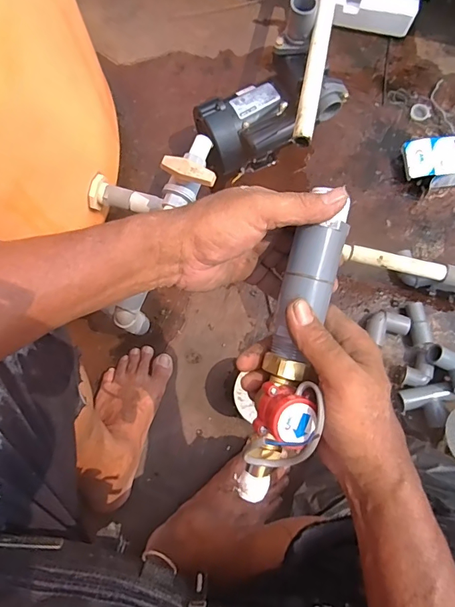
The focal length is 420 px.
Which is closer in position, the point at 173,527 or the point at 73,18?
the point at 73,18

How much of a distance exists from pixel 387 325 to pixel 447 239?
0.22 m

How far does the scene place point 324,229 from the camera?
32.1 centimetres

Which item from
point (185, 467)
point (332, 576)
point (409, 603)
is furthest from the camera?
point (185, 467)

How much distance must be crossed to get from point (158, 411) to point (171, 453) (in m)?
0.07

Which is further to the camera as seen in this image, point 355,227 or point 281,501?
point 355,227

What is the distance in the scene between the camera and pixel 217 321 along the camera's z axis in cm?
76.2

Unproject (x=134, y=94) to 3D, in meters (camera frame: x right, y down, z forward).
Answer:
(-0.194, -0.435, 0.855)

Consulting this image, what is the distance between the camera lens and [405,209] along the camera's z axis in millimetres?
800

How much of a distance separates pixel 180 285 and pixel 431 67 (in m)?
0.86

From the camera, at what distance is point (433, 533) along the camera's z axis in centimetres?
28.0

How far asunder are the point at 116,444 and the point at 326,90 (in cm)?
61.8

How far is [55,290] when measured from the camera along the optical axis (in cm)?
27.6

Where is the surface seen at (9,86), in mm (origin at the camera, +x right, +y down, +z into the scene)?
(-221, -221, 416)

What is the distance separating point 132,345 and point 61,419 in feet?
1.15

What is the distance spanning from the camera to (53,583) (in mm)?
289

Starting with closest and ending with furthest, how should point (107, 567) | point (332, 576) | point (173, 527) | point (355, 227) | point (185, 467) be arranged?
point (107, 567) < point (332, 576) < point (173, 527) < point (185, 467) < point (355, 227)

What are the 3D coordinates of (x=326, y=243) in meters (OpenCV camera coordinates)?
(0.078, -0.047, 0.328)

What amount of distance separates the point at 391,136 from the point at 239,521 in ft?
2.49

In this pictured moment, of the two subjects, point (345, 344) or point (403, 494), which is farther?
point (345, 344)

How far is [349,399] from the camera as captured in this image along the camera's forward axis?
28.4cm

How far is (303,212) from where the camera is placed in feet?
0.97

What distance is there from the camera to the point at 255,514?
2.146 feet
